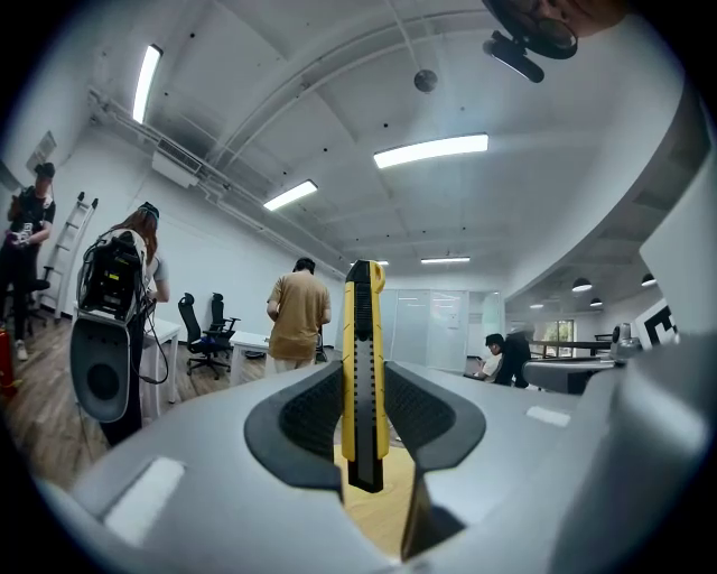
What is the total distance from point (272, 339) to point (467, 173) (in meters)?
2.014

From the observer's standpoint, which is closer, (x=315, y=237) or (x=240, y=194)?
(x=240, y=194)

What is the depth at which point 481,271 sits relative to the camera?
2575 mm

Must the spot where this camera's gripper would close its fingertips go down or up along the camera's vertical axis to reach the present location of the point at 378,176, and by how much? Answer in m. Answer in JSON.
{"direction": "up", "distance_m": 1.097}

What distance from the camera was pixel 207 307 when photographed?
1628mm

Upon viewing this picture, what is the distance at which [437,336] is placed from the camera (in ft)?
8.457

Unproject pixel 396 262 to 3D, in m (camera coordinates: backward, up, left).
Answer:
(-3.321, 0.386, -0.707)

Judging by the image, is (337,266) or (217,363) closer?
(217,363)

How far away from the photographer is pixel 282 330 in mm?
827

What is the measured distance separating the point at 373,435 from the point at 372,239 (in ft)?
9.069

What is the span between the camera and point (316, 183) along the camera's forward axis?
1653 millimetres

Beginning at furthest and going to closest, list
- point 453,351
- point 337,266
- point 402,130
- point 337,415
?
point 337,266 > point 453,351 > point 402,130 > point 337,415

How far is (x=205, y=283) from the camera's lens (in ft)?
5.299

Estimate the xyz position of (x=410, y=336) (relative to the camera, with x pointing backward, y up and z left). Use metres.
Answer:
(-2.764, -0.961, -0.862)

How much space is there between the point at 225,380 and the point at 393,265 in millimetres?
3151

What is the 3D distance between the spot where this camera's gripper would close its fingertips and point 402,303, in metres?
3.024

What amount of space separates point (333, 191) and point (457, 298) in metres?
2.532

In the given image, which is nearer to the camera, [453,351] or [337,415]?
[337,415]

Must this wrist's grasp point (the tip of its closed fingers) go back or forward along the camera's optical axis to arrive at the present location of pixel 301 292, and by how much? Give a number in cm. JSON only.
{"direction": "forward", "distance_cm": 76.7}

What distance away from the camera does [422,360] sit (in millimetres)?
2556

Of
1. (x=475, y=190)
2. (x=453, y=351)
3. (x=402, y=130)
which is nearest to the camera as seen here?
(x=402, y=130)

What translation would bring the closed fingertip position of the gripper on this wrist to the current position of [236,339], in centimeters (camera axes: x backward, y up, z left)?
(-84.5, -33.9, 85.6)

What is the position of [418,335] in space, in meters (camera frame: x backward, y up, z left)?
(-2.715, -0.930, -0.987)

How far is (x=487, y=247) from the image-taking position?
2.297 meters

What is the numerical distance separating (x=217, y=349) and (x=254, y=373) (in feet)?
1.484

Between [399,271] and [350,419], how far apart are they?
326.1cm

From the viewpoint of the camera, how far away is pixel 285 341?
818mm
